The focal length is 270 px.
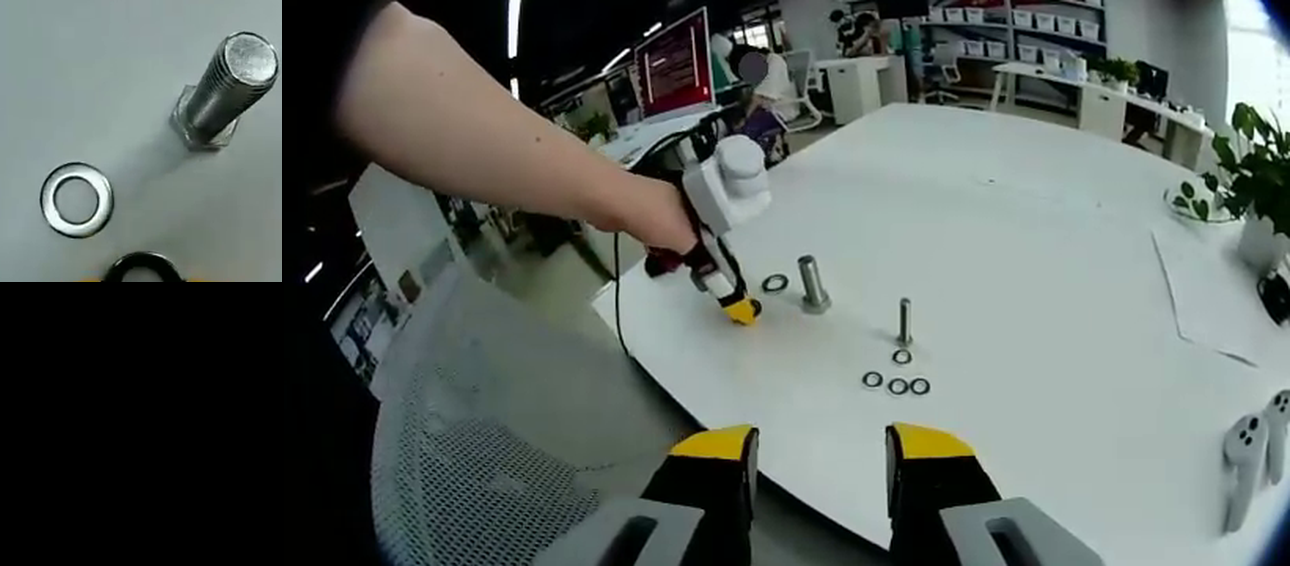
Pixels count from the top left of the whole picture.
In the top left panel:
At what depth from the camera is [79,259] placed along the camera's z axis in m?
0.121

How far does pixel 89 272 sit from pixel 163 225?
44 millimetres

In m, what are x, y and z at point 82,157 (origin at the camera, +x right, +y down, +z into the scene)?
(-0.028, 0.008, 0.131)

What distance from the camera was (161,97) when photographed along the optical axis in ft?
0.447

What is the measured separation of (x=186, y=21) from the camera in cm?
14.5

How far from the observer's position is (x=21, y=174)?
0.423 ft

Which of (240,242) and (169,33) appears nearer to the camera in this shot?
(240,242)

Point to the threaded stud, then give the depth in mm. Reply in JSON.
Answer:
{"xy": [229, 89], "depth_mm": 75}

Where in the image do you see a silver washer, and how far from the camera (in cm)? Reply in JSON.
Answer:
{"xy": [77, 200], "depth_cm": 12.7}

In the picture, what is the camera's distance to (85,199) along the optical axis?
0.127 meters

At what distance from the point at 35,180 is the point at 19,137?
2.4 cm

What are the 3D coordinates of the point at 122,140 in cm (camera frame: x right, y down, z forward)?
(-0.9, 0.0, 13.2)

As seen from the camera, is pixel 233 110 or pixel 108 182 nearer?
pixel 233 110

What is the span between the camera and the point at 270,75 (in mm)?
68

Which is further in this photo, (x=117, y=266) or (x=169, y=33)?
(x=169, y=33)

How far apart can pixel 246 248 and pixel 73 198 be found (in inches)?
3.55

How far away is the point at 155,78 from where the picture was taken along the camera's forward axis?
138 mm

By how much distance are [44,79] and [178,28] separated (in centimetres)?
8.0

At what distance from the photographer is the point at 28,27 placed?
0.478 feet
